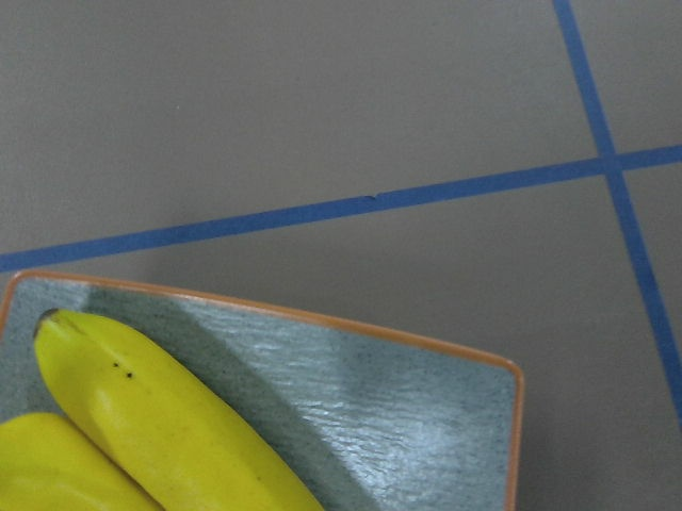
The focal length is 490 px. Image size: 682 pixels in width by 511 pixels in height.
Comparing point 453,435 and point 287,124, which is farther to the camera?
point 287,124

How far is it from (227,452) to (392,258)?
13.7cm

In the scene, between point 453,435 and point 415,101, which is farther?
point 415,101

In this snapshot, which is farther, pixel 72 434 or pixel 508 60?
pixel 508 60

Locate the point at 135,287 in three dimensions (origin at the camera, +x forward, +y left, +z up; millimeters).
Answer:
(202, 84, -12)

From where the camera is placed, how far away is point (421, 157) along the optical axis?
28.2cm

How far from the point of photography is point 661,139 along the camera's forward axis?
0.283 metres

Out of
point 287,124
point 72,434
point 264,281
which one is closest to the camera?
point 72,434

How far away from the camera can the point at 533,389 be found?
0.253m

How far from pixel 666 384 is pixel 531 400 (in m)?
0.071

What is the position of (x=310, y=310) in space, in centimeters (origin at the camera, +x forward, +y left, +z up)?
(26.3, 1.6, -2.8)

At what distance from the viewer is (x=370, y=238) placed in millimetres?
272

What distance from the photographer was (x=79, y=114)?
290mm

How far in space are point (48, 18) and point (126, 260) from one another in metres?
0.167

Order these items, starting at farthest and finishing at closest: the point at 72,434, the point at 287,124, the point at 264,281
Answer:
the point at 287,124 → the point at 264,281 → the point at 72,434

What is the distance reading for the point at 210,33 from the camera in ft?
0.988

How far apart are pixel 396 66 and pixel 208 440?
9.07 inches

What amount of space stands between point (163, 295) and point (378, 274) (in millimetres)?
114

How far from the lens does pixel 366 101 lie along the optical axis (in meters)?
0.290

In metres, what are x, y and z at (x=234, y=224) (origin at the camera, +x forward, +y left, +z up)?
(0.274, 0.059, 0.019)

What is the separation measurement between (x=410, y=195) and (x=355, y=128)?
0.051 meters

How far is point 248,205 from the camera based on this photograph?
27.7 cm

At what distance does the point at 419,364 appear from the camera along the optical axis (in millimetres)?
196
